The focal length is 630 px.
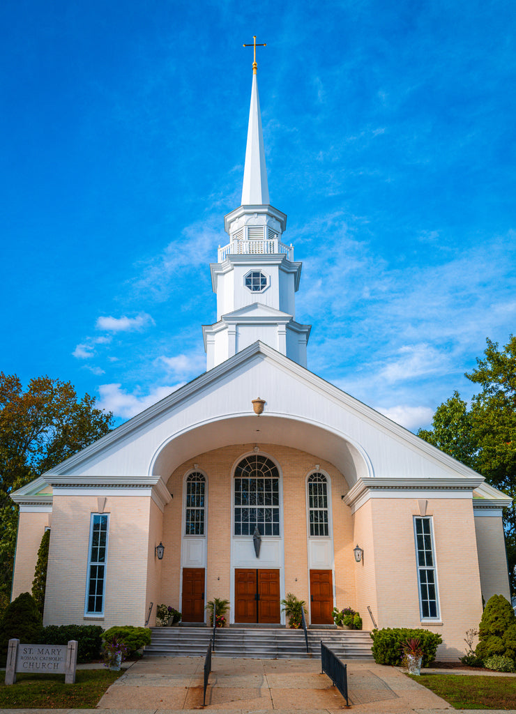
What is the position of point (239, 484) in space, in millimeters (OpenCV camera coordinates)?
(-705, 4881, 24188)

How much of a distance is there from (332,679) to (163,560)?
9.57 meters

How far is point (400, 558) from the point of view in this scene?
19672 mm

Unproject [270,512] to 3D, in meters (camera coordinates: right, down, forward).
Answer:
(0.49, 5.87, 23.88)

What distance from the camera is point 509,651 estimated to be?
1742cm

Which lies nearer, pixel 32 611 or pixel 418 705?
pixel 418 705

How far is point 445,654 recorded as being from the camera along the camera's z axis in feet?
61.3

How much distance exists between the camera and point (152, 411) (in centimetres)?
2092

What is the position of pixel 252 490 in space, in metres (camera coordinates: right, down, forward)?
(-0.23, 5.07, 24.09)

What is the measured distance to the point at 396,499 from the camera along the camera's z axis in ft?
66.4

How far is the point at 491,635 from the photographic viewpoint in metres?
18.1

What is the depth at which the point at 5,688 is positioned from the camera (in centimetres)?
1355

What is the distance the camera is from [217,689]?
1427cm

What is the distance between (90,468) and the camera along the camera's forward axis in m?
20.2

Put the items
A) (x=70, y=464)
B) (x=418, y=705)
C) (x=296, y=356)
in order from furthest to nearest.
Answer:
1. (x=296, y=356)
2. (x=70, y=464)
3. (x=418, y=705)

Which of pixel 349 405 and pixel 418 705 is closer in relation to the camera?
pixel 418 705

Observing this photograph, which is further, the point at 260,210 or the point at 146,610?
the point at 260,210

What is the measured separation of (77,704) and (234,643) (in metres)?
7.13

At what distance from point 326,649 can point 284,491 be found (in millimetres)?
8801

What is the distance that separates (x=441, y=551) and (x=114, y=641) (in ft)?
33.1

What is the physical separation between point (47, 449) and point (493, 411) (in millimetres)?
23151

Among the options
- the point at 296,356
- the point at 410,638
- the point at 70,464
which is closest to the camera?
the point at 410,638

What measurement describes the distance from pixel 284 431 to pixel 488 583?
8.78 meters
